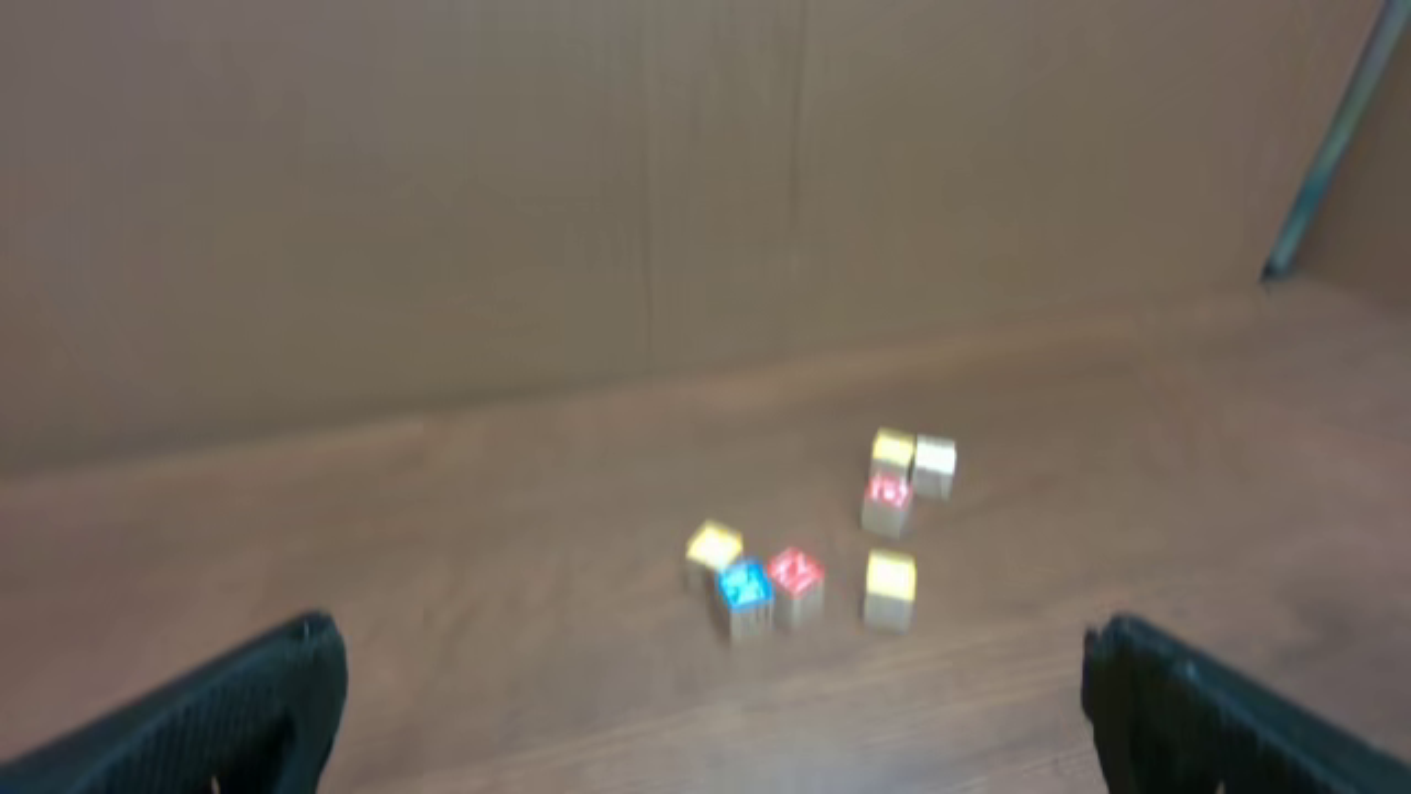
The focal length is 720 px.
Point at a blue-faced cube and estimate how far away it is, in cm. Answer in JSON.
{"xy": [741, 583], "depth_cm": 46.1}
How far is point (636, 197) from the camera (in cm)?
64.7
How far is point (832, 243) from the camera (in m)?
0.73
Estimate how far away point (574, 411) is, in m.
0.69
